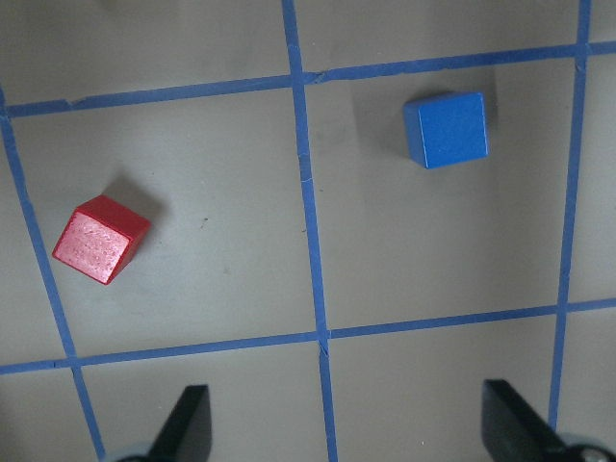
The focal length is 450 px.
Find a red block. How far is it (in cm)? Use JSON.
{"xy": [103, 233], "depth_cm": 35.5}
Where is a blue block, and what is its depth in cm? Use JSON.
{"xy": [446, 124], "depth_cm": 33.4}
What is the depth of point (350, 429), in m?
0.48
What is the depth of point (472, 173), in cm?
39.9
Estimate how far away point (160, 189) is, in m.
0.39
